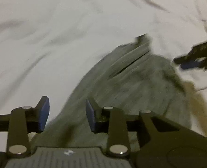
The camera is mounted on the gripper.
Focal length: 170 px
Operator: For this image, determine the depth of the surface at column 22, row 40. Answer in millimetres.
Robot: 261mm.
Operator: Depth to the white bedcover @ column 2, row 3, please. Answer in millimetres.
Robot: 271mm.
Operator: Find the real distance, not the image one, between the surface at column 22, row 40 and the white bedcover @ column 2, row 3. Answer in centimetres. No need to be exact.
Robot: 11cm.
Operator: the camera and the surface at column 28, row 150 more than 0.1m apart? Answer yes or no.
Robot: No.
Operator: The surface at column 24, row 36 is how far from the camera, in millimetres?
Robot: 266mm.
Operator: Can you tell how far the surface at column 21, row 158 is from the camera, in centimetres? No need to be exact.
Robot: 6cm.
